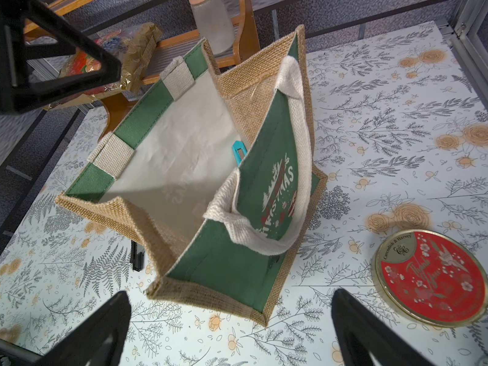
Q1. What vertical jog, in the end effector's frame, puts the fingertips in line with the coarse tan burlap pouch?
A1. Up 1.5 cm

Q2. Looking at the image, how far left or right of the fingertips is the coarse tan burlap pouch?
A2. Left 0.7 cm

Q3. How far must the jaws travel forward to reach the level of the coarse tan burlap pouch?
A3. 4.1 cm

